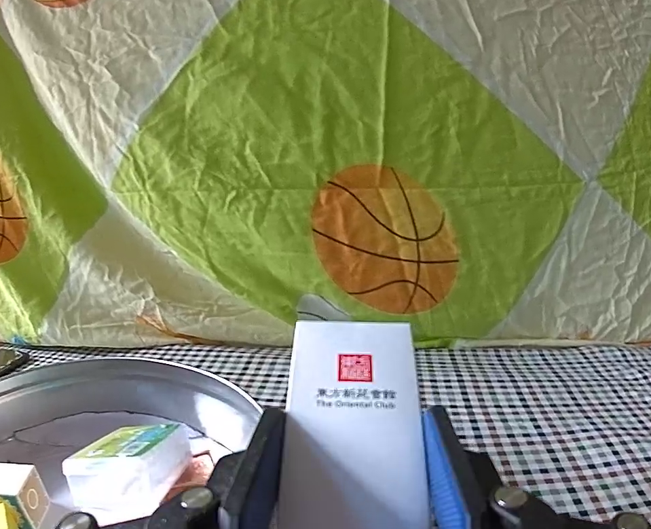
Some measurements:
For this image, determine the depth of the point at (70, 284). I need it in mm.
The estimated depth of the point at (70, 284) from the camera is 452 mm.
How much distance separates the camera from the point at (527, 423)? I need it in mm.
The point at (527, 423) lies at roughly 301 mm from the camera.
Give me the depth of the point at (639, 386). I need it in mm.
By my estimate, the point at (639, 386) is 332 mm from the camera.
